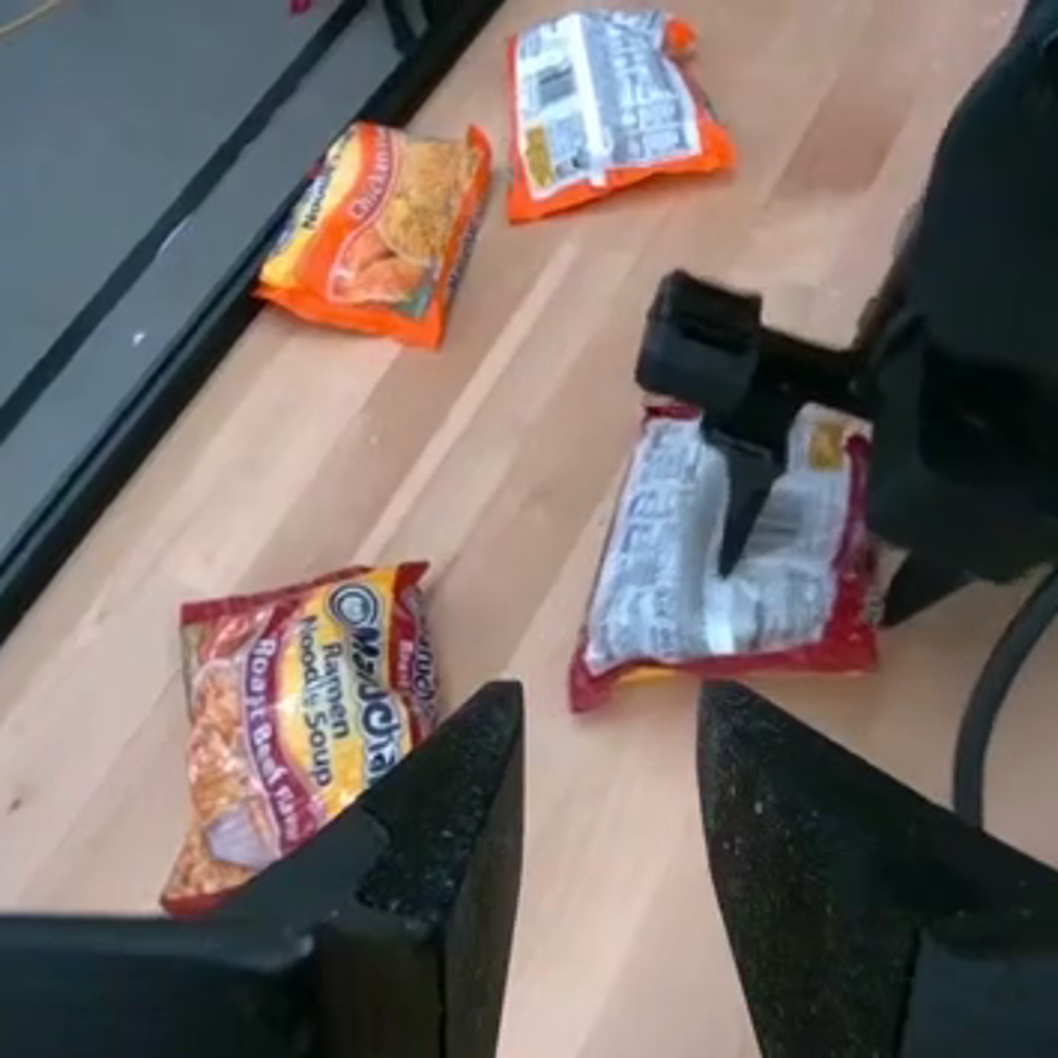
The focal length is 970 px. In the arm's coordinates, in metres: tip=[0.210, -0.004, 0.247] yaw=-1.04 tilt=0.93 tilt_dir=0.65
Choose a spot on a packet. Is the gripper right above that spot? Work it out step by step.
Packet: at (703, 584)
Going straight down, the gripper lands at: (677, 1017)
Error right in the image ≈ 0.023 m
Error up in the image ≈ 0.129 m
Image right, in the arm's axes = (cos(yaw), sin(yaw)) = (cos(-1.04), sin(-1.04)) = (0.506, -0.862)
Image up, in the arm's axes = (-sin(yaw), cos(yaw)) = (0.862, 0.506)
Move = error right · image right + error up · image up = 0.023 · (0.506, -0.862) + 0.129 · (0.862, 0.506) = (0.123, 0.045) m
Target = tip + move = (0.210, -0.004) + (0.123, 0.045) = (0.333, 0.041) m
Distance to move = √(0.123² + 0.045²) = 0.131 m
Lined up (within 0.02 m)? 0.131 ≥ 0.02, so no
